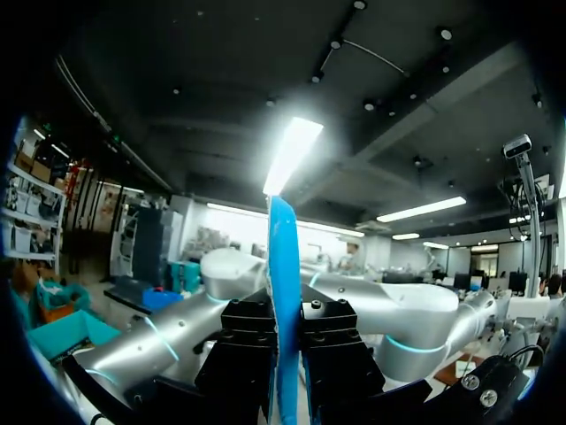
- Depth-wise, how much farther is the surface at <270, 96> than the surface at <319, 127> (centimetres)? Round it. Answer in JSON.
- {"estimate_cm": 34}
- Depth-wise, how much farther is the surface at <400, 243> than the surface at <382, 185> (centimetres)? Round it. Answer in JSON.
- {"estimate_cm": 219}
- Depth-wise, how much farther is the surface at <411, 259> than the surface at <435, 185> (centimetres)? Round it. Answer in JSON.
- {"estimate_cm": 252}
